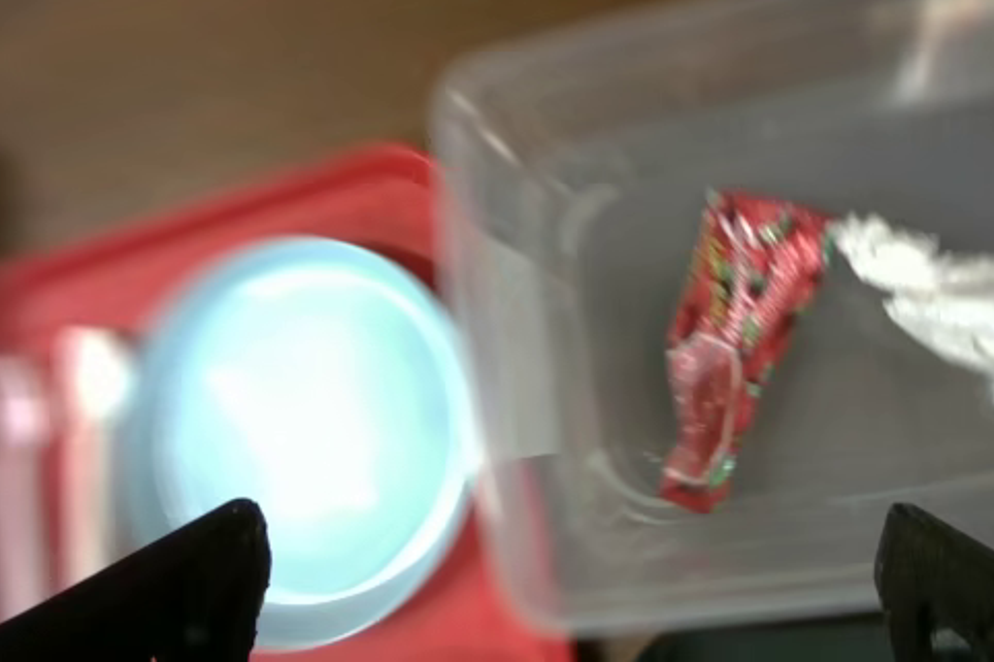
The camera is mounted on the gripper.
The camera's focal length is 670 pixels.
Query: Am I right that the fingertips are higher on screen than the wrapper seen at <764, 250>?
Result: no
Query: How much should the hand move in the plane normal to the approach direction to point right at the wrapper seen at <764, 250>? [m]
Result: 0.076 to the right / 0.026 down
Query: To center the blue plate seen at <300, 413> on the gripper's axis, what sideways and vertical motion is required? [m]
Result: 0.125 to the left / 0.108 down
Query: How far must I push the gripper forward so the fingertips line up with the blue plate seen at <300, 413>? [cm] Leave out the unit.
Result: 18.1
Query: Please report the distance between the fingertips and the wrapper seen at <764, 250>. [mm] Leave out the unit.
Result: 196
